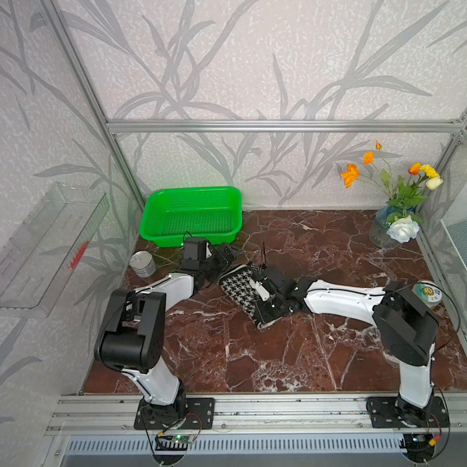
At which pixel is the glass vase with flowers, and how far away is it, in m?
(397, 222), 0.831 m
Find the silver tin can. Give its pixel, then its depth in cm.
(144, 265), 98.3 cm
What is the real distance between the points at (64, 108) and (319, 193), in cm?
90.9
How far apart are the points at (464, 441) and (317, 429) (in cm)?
36.5
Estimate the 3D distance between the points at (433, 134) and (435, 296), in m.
0.563
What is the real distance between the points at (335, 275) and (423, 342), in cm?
54.7
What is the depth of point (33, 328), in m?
0.700
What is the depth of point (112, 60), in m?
0.822
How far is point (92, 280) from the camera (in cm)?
92.6
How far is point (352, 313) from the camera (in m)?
0.571
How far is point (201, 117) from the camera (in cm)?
96.3
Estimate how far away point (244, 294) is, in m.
0.883
